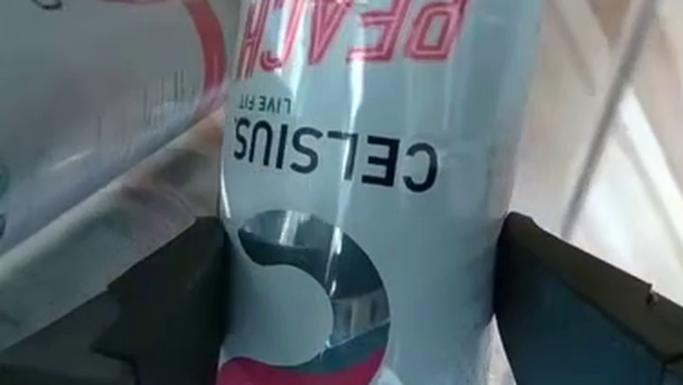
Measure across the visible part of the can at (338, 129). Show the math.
Physical size ≈ 4.6 cm
Endpoints: (227, 113), (513, 155)
Size in the image = sqrt((513 - 227)^2 + (155 - 113)^2) = 289 px
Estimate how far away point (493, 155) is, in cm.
8.9
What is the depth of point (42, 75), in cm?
9.7
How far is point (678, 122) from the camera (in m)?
0.183
